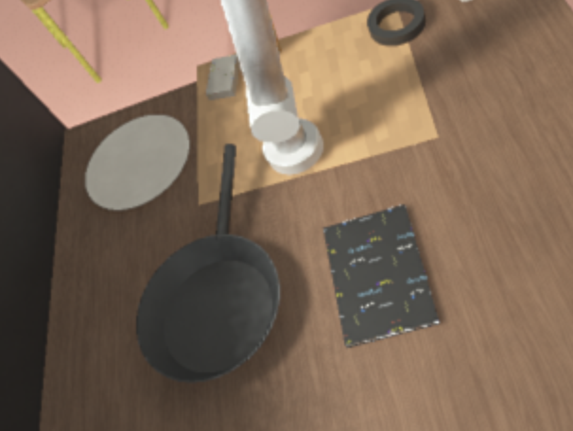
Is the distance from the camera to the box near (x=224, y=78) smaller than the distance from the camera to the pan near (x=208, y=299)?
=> no
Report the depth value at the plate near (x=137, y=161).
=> 1286 mm
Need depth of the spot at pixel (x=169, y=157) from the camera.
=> 1262 mm
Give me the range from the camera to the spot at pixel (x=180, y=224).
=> 1173 mm
